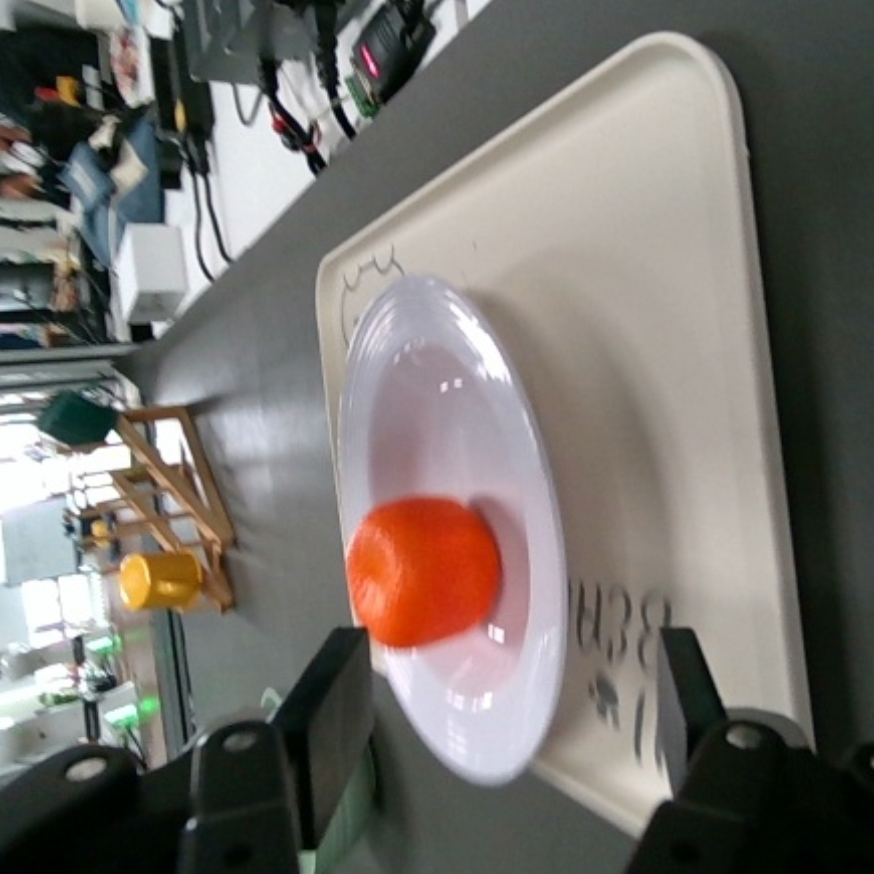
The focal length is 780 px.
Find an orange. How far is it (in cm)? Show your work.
Location: (422, 567)
Opposite edges: (347, 584), (497, 554)
Size in pixels = sqrt((497 - 347)**2 + (584 - 554)**2) = 153 px
Physical size ~ 6.9 cm
Distance = focal length * physical size / size in pixels = 780 * 6.9 / 153 = 35.2 cm
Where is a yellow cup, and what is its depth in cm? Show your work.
Location: (159, 579)
Opposite edges: (119, 581), (201, 581)
Size in pixels = 201 - 119 = 82 px
Physical size ~ 9.5 cm
Distance = focal length * physical size / size in pixels = 780 * 9.5 / 82 = 90.4 cm
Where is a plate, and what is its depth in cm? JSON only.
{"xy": [434, 412], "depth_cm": 40.8}
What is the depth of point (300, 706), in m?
0.13
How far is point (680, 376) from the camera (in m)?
0.25
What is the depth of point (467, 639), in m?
0.37
